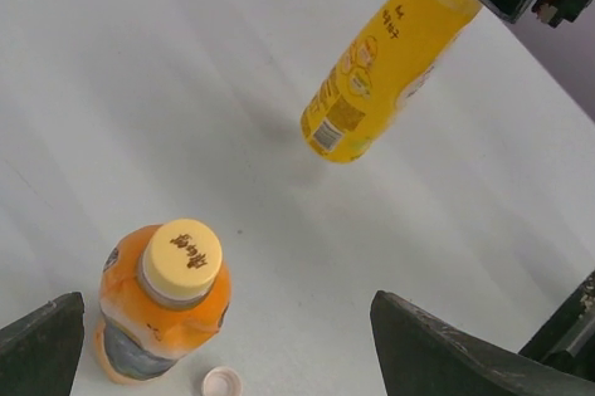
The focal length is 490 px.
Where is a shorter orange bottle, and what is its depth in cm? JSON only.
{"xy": [166, 284], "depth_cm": 19.1}
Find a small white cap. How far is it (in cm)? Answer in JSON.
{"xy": [222, 385], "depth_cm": 38.9}
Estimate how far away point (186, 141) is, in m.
0.467
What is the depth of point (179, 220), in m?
0.197
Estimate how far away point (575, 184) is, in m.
0.594
